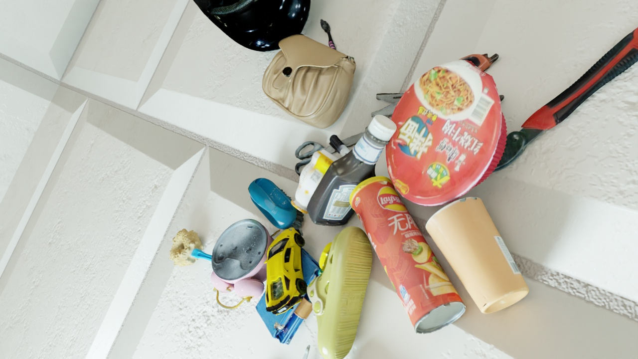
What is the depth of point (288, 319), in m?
0.72
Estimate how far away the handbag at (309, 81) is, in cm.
86.3
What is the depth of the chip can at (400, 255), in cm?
61.9
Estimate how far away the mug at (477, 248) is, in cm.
54.8
